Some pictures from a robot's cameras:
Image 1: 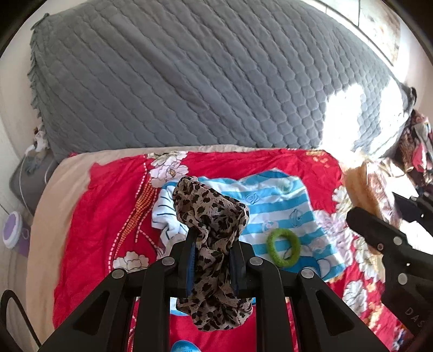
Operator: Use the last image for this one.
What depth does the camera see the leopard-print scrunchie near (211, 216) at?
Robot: roughly 0.108 meters
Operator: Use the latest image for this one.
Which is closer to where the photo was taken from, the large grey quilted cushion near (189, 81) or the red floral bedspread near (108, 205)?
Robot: the red floral bedspread
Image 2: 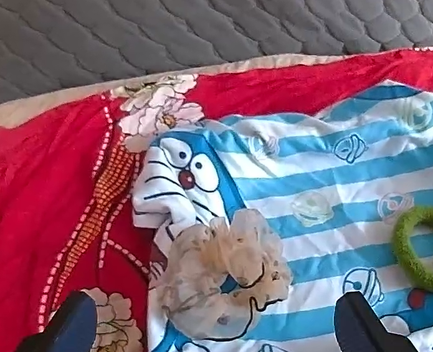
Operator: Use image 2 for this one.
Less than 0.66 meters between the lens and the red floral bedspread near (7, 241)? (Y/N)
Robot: Y
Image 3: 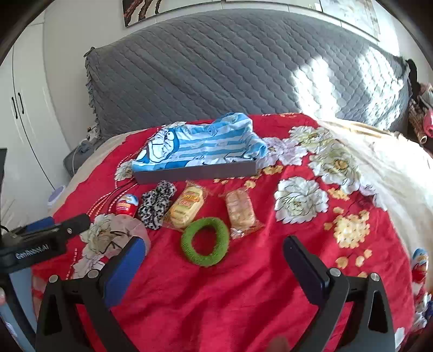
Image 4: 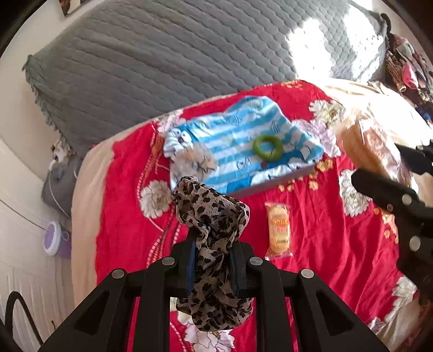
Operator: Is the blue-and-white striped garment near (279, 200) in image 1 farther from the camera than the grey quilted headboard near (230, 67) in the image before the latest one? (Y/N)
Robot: N
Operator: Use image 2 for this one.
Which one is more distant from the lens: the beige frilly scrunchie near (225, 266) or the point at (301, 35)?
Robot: the point at (301, 35)
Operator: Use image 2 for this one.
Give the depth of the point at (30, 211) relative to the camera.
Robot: roughly 0.369 meters
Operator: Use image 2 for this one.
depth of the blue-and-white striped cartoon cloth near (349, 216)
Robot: roughly 0.334 meters
